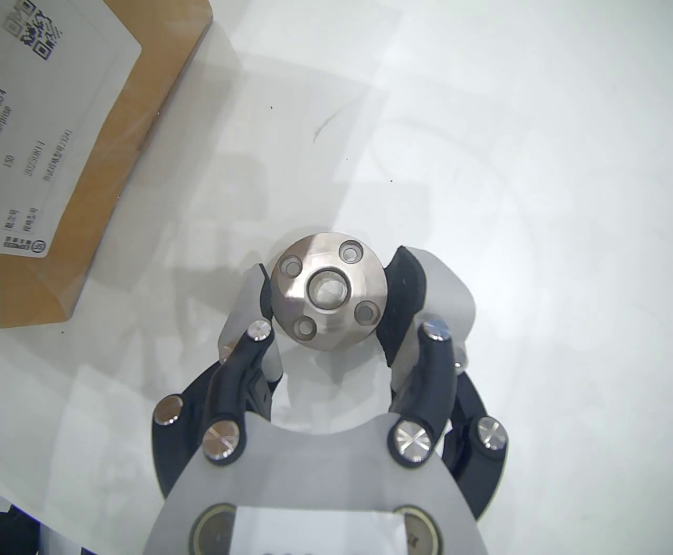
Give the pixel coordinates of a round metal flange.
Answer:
(328, 295)

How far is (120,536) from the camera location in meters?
0.424
